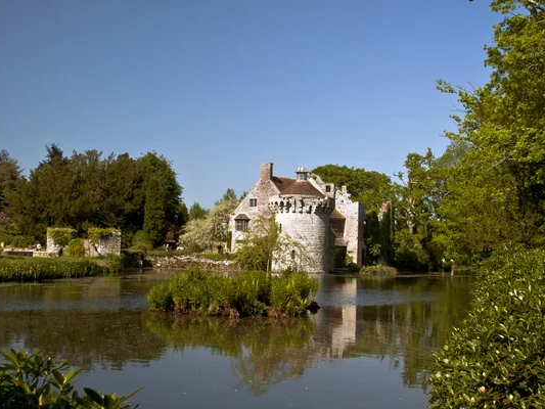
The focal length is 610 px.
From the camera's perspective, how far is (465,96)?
24.8 metres

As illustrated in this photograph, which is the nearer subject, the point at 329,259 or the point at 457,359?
the point at 457,359

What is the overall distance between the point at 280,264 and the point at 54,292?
20180 millimetres

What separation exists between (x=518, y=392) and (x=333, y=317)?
14.3 m

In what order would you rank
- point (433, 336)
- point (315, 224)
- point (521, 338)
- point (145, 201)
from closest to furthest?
point (521, 338), point (433, 336), point (315, 224), point (145, 201)

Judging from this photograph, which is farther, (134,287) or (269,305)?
(134,287)

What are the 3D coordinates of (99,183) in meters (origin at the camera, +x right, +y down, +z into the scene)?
(-15.64, -1.90, 55.67)

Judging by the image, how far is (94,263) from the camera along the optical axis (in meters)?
37.4

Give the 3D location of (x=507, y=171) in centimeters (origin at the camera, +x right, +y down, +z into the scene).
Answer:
(863, -122, 2238)

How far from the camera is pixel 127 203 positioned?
5570 cm

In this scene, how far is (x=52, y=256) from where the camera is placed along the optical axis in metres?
41.8

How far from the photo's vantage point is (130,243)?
182 feet

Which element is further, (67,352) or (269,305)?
(269,305)

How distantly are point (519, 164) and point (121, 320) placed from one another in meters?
13.9

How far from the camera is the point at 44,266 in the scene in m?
32.2

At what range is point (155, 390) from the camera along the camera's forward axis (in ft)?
33.9

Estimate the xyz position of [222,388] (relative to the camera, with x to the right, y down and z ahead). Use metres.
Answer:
(-0.87, 3.20, 10.71)

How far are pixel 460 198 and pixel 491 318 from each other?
3089 centimetres

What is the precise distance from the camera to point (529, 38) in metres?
17.9

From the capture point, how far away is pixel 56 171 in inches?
2016

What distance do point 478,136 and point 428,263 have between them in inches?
1434

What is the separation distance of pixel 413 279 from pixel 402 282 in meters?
4.29

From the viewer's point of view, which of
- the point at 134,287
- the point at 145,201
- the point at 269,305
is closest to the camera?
the point at 269,305
